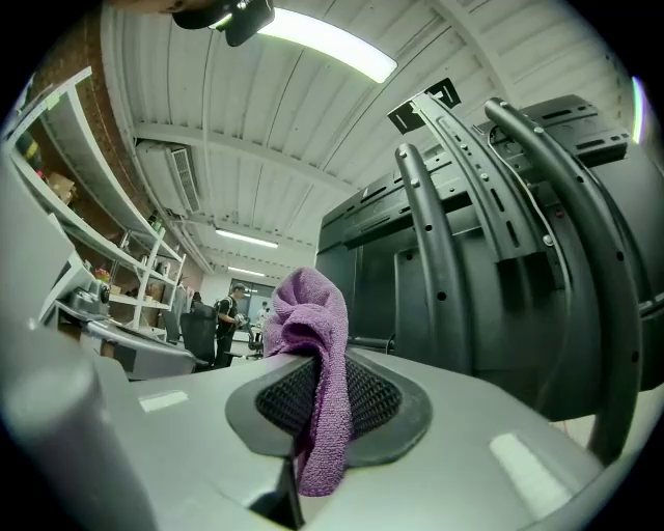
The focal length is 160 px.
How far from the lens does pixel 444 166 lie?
229 mm

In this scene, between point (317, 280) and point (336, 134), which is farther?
point (336, 134)

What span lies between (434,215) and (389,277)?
0.639ft

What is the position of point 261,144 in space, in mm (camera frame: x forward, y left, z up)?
(1406, 794, 1377)

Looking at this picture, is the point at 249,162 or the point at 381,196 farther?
the point at 249,162

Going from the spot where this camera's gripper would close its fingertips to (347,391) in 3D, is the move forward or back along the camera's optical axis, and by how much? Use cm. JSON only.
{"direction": "back", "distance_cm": 2.0}

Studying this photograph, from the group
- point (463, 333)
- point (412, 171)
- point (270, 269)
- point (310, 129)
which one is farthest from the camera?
point (270, 269)

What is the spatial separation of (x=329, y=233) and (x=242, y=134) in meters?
1.74

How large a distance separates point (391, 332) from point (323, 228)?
1.777ft

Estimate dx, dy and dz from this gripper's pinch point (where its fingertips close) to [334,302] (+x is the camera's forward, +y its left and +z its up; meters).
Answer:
(0.015, -0.008, 0.025)

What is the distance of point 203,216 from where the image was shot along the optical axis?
2547 millimetres

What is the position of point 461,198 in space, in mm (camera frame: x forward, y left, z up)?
(200, -208, 111)

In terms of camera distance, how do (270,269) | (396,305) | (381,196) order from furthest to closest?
(270,269), (381,196), (396,305)

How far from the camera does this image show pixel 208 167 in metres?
1.38

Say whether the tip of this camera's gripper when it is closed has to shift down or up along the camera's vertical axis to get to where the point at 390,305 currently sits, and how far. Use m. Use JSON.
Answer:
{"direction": "down", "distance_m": 0.031}

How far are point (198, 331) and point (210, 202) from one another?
2.20 m

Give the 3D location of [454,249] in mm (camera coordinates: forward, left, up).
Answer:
(164, -151, 22)

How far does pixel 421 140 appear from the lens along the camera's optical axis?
124.9 centimetres

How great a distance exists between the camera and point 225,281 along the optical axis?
4625 millimetres

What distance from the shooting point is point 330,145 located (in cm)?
144.9

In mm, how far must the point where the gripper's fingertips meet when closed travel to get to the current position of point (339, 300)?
34

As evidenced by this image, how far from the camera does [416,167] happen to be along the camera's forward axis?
22.6cm

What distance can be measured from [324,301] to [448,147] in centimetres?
36.1

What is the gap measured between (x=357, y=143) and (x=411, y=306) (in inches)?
70.76

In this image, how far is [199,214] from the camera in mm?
2511

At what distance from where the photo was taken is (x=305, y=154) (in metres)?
1.55

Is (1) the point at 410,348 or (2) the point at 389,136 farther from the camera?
(2) the point at 389,136
